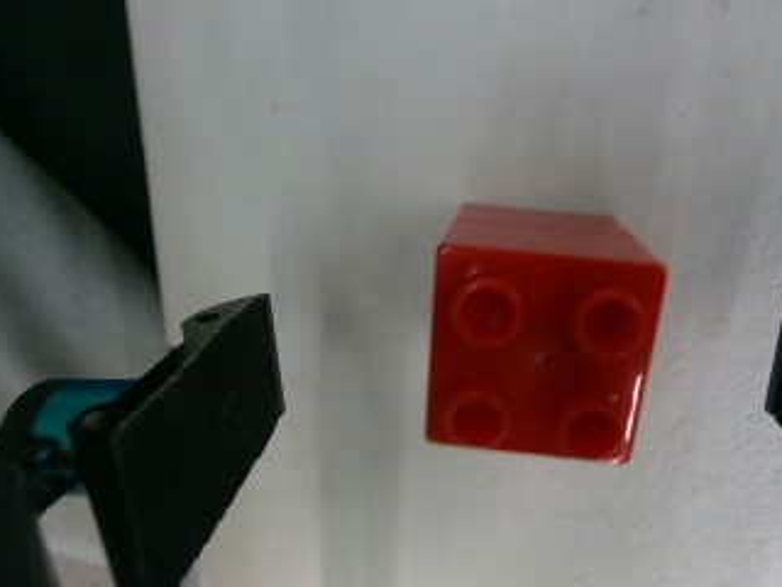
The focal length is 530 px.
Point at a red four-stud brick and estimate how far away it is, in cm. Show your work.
Location: (541, 333)
Edge pixels: (433, 320), (652, 344)
Size in the image = √((652 − 433)² + (344 − 320)²) = 220 px
Actual size ≈ 3.5 cm
Distance from the camera = focal length × actual size ÷ size in the image = 530 × 3.5 ÷ 220 = 8.4 cm
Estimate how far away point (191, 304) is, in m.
0.117
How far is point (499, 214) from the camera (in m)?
0.103
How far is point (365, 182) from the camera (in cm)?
10.7
